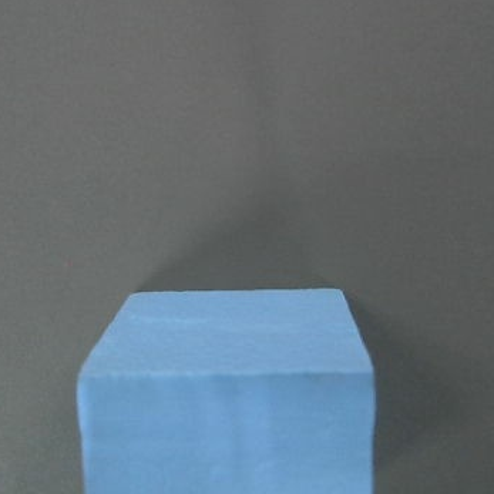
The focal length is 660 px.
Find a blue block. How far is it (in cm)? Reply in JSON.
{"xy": [227, 402], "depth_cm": 12.6}
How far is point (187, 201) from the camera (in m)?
0.187
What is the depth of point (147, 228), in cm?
18.9
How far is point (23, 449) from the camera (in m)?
0.198
